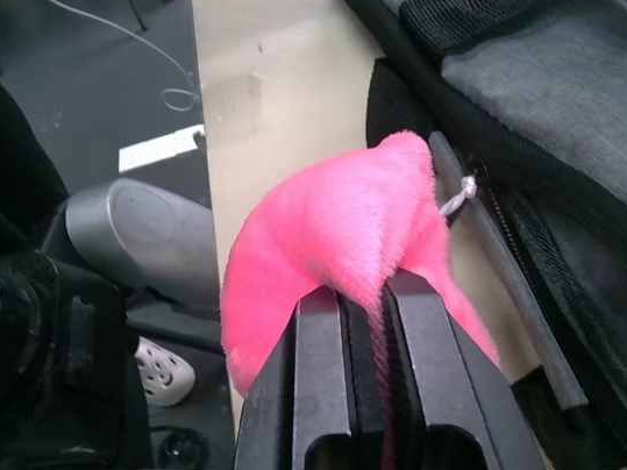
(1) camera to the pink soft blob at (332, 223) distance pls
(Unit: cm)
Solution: Somewhere near 9.2 centimetres.
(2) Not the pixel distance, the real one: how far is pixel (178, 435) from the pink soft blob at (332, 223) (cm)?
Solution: Just about 82.7 centimetres.
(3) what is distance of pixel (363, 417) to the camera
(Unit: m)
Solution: It's roughly 0.060 metres from the lens.
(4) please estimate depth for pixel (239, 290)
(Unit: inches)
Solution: It's about 4.2 inches away.
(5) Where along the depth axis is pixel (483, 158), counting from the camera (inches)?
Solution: 6.3 inches from the camera.
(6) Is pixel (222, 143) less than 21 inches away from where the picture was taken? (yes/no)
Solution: yes
